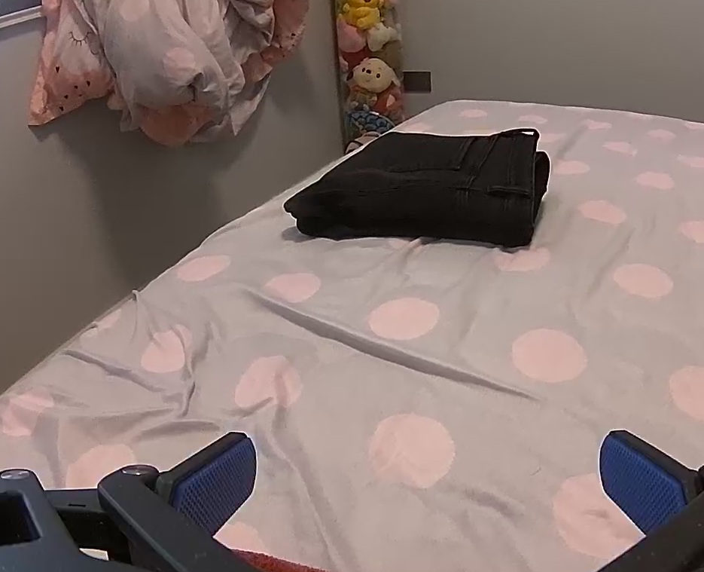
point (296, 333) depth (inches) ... 22
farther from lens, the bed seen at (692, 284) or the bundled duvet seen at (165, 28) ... bundled duvet
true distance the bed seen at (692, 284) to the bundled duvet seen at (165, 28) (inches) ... 44
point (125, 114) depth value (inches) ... 49
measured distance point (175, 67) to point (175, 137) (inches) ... 15
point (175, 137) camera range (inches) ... 58
